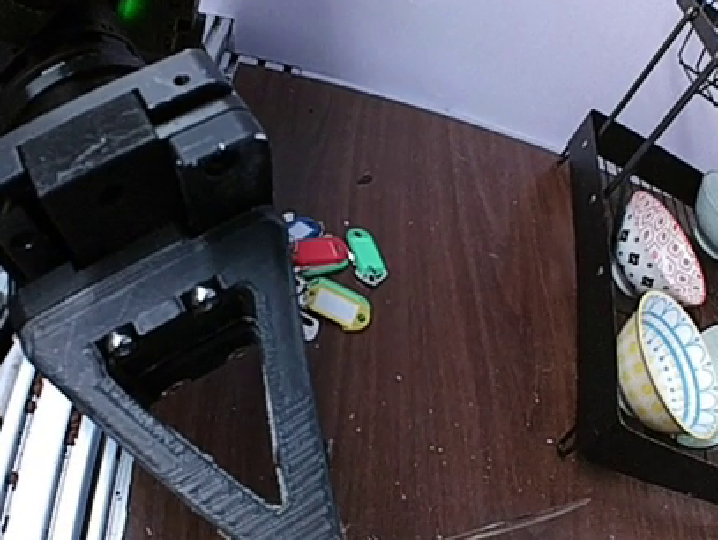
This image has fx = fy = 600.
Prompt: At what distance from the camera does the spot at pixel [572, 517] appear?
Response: 386 mm

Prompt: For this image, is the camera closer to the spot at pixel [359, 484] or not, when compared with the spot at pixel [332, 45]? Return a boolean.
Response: True

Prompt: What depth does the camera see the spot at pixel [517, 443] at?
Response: 410 mm

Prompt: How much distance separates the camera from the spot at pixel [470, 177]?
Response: 581 mm

